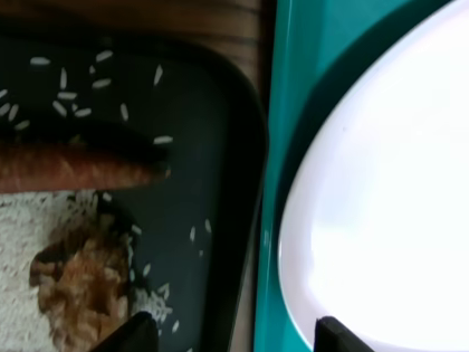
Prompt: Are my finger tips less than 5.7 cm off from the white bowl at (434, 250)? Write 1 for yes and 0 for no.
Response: 0

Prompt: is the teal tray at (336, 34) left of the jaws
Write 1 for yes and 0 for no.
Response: 0

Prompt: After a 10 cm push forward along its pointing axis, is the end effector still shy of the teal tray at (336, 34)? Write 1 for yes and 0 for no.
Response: 0

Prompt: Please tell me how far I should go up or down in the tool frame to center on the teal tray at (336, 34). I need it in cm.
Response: up by 7.0

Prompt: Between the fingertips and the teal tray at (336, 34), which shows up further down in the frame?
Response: the fingertips

